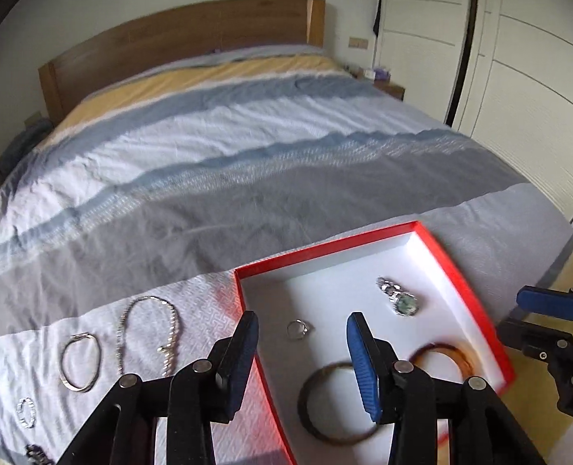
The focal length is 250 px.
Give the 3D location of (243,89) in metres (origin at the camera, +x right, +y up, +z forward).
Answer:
(-0.165, 0.527, 0.822)

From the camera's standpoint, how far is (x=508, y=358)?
0.141 m

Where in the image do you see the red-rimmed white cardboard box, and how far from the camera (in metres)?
[437, 255], 0.234 metres

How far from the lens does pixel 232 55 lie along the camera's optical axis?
107.9 centimetres

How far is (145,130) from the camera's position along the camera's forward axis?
23.41 inches

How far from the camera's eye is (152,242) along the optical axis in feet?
0.953

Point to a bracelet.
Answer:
[79, 362]

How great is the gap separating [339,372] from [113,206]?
16.03 inches

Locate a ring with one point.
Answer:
(297, 328)

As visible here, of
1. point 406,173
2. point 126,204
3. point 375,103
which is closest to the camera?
point 126,204

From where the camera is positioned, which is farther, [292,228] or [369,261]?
[292,228]

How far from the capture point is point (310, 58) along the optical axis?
1.108 metres

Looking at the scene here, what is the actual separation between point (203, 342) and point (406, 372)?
19.0cm

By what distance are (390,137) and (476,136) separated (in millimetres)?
1061

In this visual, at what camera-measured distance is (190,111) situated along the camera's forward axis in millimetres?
669

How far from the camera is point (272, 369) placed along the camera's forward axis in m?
0.192

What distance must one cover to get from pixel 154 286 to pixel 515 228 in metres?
0.539

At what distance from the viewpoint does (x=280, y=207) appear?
1.085ft

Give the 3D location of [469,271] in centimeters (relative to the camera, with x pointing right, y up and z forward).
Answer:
(22.1, -4.4, 24.8)

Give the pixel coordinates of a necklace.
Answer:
[147,330]

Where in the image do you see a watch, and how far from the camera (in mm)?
(403, 301), 227 mm

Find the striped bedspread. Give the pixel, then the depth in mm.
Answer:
[255, 186], 367 mm
